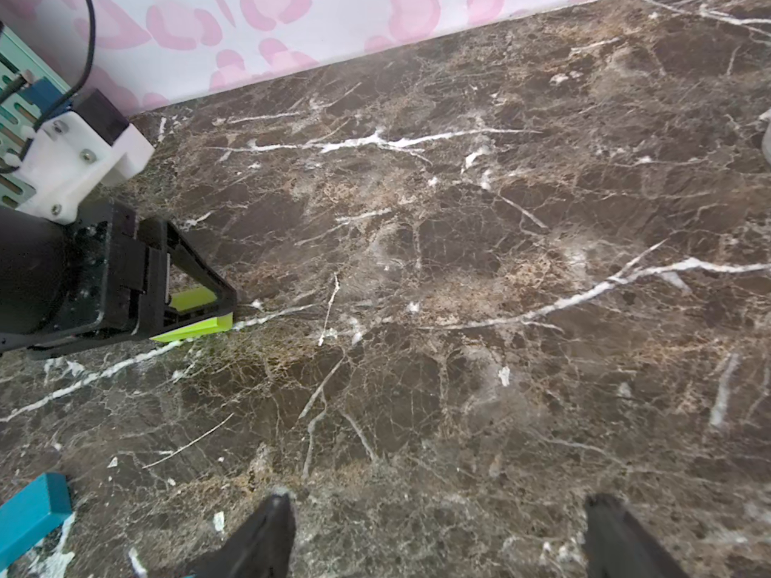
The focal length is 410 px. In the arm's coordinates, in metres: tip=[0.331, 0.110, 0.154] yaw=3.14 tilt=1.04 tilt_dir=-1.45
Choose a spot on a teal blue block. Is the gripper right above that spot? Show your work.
Teal blue block: pixel (37, 510)
Going straight down, the gripper lands at: (494, 543)
Offset right in the picture ≈ -0.283 m
Offset up in the picture ≈ 0.016 m
Picture right, in the arm's axes = (cos(yaw), sin(yaw)) = (cos(3.14), sin(3.14)) = (-1.000, 0.002)
Picture up, in the arm's axes = (-sin(yaw), cos(yaw)) = (-0.002, -1.000)
Move = offset right * picture right + offset up * picture up = -0.283 * (-1.000, 0.002) + 0.016 * (-0.002, -1.000) = (0.283, -0.017) m
Target = tip + move = (0.331, 0.110) + (0.283, -0.017) = (0.614, 0.093) m
Distance to move = sqrt(0.283^2 + (-0.017)^2) = 0.284 m
Lined up (within 0.02 m)? 0.284 >= 0.02, so no
